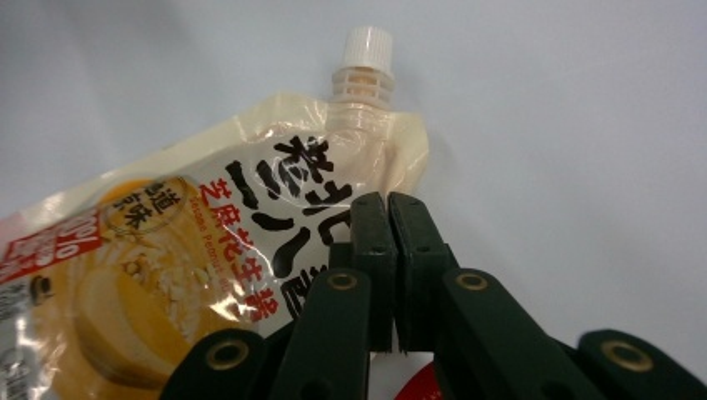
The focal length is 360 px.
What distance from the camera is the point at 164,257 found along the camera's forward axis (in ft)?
0.332

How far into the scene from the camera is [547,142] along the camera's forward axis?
0.137 meters

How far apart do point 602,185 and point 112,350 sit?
16.3cm

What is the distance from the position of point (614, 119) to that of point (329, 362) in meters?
0.150

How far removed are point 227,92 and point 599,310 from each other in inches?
6.02

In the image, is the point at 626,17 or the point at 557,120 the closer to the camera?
the point at 557,120

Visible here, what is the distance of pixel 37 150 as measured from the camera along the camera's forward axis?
133 millimetres

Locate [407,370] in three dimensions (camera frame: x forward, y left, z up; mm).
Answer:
(97, -15, -46)

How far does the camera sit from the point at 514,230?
4.89 inches

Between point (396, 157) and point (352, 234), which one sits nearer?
point (352, 234)

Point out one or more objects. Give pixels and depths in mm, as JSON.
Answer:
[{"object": "cream spouted sauce pouch", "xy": [207, 250], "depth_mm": 104}]

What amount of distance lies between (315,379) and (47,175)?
137 millimetres

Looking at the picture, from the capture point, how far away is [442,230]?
124 millimetres

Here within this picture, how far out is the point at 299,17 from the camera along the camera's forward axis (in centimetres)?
15.9

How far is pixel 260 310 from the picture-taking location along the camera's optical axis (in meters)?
0.101

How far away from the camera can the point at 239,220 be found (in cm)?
11.1

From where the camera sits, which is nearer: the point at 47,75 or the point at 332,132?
the point at 332,132

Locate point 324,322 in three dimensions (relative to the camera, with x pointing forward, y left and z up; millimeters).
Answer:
(57, 4, -20)
